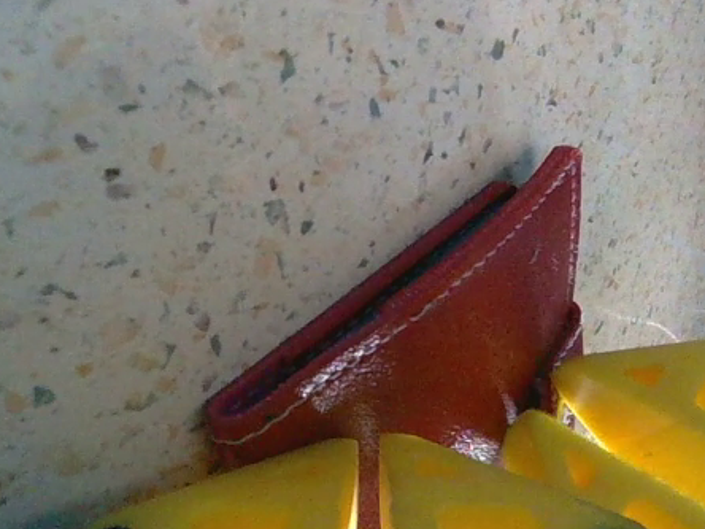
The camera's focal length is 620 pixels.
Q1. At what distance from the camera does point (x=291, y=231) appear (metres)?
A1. about 0.081 m

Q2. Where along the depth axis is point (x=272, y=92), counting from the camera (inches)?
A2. about 2.8 in

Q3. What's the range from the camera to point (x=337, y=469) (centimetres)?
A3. about 7.8 cm

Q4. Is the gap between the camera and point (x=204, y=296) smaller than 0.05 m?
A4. no

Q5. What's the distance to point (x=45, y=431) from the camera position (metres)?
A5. about 0.065 m

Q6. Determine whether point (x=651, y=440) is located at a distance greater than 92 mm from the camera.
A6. yes

